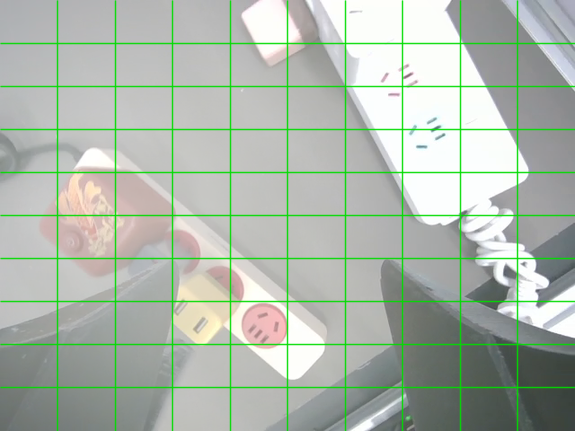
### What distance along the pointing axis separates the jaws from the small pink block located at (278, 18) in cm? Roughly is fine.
That'd be 20 cm.

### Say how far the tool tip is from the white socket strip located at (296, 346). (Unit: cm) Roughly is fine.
Looks like 15 cm.

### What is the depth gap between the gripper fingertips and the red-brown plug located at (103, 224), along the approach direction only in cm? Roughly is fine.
6 cm in the pointing direction.

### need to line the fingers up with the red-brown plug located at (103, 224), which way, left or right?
My answer: left.

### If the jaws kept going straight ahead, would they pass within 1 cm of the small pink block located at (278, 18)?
no

